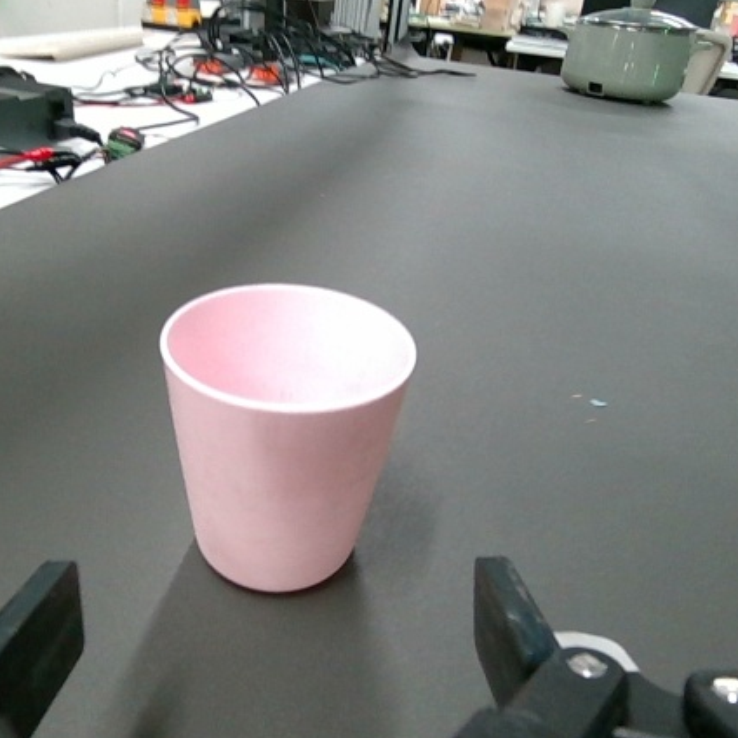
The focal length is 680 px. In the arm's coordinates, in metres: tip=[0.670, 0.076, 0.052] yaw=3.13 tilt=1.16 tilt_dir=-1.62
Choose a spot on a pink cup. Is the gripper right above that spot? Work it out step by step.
Pink cup: at (286, 376)
Going straight down, the gripper lands at: (275, 712)
Error right in the image ≈ -0.003 m
Error up in the image ≈ 0.094 m
Image right, in the arm's axes = (cos(yaw), sin(yaw)) = (cos(3.13), sin(3.13)) = (-1.000, 0.012)
Image up, in the arm's axes = (-sin(yaw), cos(yaw)) = (-0.012, -1.000)
Move = error right × image right + error up × image up = -0.003 × (-1.000, 0.012) + 0.094 × (-0.012, -1.000) = (0.002, -0.094) m
Goal = tip + move = (0.670, 0.076) + (0.002, -0.094) = (0.672, -0.018) m
Length of the move = √(0.002² + (-0.094)²) = 0.094 m
Lined up (within 0.02 m)? 0.094 ≥ 0.02, so no
